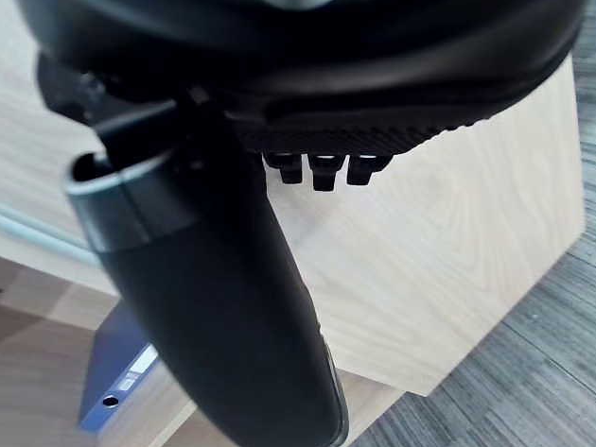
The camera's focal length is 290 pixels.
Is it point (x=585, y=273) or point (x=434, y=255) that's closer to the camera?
Point (x=434, y=255).

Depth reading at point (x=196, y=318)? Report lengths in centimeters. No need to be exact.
Approx. 6 centimeters.

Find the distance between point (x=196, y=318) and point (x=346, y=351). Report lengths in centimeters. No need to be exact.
Approx. 38 centimeters.

